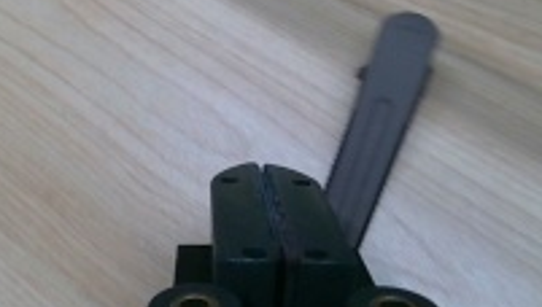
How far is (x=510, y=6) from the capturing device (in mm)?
145

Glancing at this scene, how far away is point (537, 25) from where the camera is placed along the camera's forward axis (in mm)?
142

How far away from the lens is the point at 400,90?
0.128 meters

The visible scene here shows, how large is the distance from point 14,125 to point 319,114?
0.067 metres

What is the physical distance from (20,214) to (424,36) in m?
0.096

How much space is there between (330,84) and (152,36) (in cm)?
4.4

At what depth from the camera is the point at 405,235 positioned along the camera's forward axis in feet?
0.373

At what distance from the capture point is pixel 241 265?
7.5cm

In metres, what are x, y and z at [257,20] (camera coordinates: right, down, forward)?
(-0.004, -0.032, 0.143)

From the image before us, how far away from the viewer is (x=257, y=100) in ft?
0.426

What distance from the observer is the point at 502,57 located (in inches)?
5.40

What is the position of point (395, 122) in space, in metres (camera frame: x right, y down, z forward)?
(0.025, -0.006, 0.124)

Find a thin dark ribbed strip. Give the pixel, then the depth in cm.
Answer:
(381, 119), 12.4 cm

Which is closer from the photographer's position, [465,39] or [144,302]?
[144,302]

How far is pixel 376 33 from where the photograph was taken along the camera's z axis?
141mm

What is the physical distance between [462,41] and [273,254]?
0.278 ft

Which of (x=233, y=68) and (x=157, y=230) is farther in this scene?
(x=233, y=68)
